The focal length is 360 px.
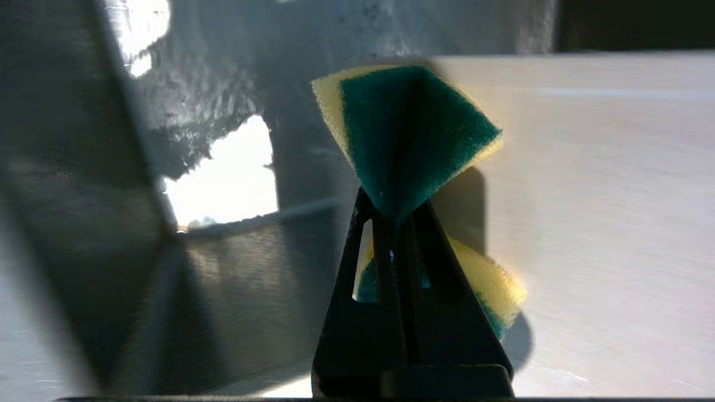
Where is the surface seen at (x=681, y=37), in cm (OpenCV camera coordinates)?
(30.4, -15.9, 34.2)

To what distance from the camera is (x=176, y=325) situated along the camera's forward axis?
0.845ft

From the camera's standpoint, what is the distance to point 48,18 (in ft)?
0.83

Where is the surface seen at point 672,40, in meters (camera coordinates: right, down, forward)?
(0.301, -0.160, 0.347)

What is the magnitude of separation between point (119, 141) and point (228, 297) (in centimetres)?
16.0

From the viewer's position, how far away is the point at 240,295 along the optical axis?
292mm

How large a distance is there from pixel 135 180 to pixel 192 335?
155 mm

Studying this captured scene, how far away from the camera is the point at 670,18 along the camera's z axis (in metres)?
0.34

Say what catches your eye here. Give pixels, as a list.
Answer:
- sponge [413,134]

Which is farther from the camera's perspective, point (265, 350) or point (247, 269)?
point (247, 269)

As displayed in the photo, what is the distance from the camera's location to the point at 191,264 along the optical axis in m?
0.33

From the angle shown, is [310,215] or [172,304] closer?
[172,304]

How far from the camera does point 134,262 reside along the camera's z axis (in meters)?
0.28

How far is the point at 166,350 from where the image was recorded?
235mm

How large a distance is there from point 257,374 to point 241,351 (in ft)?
0.09

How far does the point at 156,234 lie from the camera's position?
1.094 feet

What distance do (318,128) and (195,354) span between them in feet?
0.83
